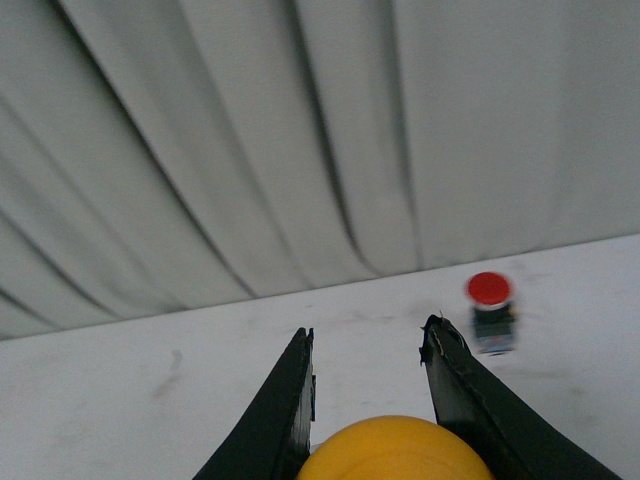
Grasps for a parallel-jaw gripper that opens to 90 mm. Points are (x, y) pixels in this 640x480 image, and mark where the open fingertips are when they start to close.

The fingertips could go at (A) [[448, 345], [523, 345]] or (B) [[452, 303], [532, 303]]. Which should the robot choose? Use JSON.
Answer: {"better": "B", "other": "misses"}

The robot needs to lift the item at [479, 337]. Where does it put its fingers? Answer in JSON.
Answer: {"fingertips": [[456, 310], [526, 307]]}

